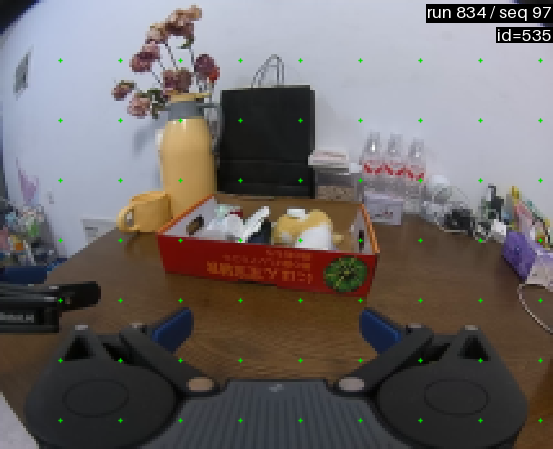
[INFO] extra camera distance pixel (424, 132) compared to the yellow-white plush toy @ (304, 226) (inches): 7.7
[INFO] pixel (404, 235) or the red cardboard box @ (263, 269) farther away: pixel (404, 235)
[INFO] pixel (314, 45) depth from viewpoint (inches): 22.0
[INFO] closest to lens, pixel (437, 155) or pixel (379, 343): pixel (379, 343)
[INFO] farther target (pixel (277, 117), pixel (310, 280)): pixel (277, 117)
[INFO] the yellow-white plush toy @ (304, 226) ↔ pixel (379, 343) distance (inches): 11.9
